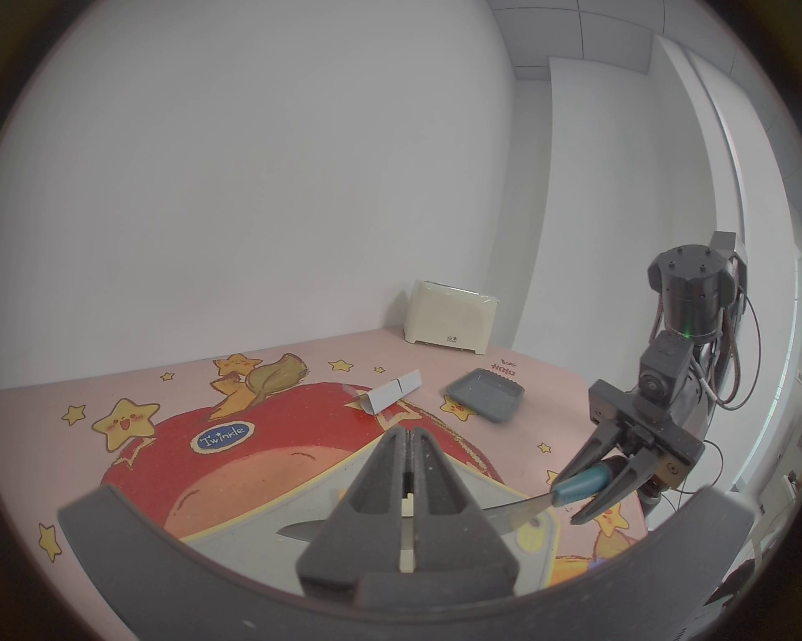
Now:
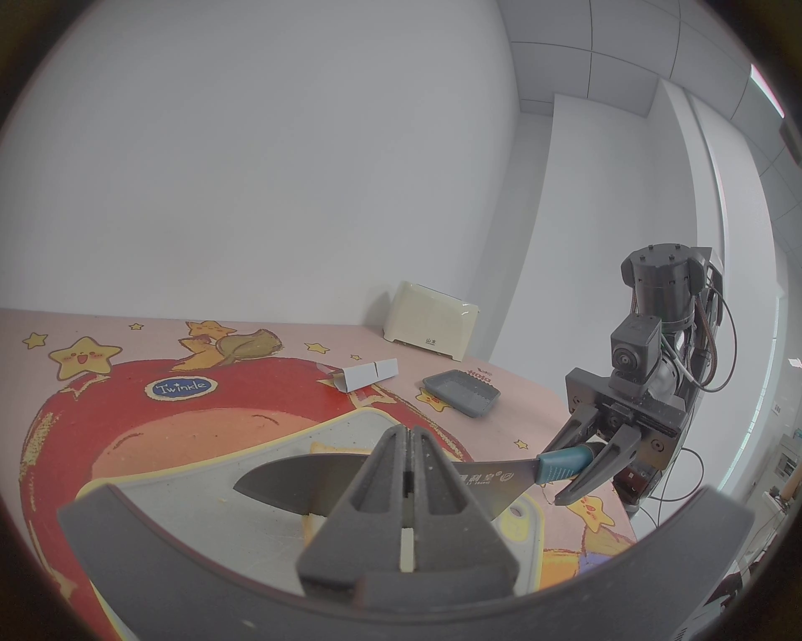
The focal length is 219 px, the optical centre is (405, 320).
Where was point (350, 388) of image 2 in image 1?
[376, 409]
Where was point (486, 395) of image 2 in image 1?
[510, 393]
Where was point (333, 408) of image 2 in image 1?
[362, 433]
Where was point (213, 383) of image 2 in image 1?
[251, 426]
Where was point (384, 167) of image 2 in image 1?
[383, 167]
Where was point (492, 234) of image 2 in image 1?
[504, 213]
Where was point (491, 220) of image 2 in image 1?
[501, 199]
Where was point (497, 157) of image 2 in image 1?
[499, 133]
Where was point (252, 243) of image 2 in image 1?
[262, 273]
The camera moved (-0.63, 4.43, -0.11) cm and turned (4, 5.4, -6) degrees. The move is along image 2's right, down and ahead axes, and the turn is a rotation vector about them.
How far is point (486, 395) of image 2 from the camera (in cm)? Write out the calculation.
In image 1: (510, 393)
Lens distortion: too large to triangulate
Depth ≈ 37.7 cm
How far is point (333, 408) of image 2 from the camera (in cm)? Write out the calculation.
In image 1: (362, 433)
Lens distortion: too large to triangulate
Depth ≈ 21.3 cm
